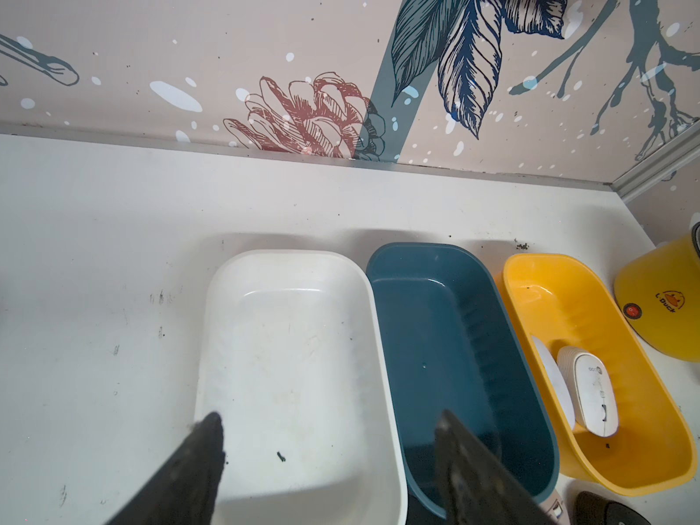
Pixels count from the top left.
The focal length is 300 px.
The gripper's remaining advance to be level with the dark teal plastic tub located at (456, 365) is 20.3 cm.
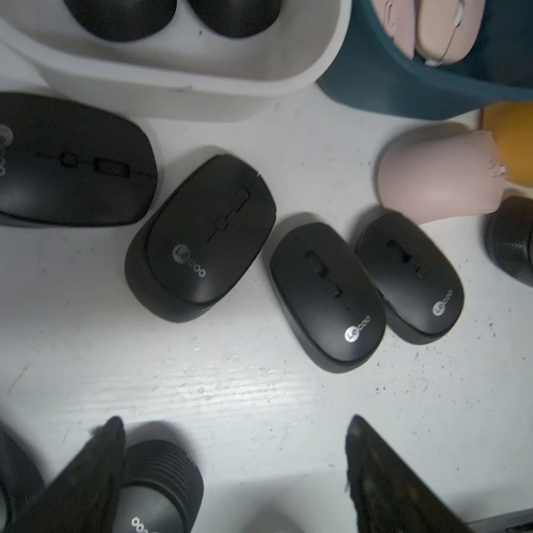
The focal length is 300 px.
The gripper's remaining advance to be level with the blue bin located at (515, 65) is 18.2 cm.
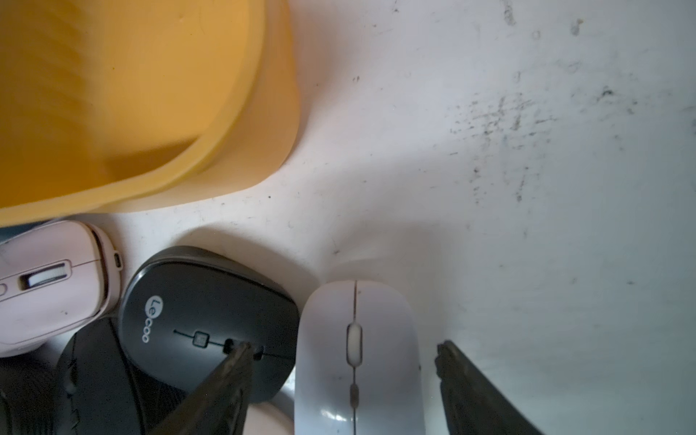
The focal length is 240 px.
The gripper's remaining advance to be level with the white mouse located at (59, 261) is 4.1 cm.
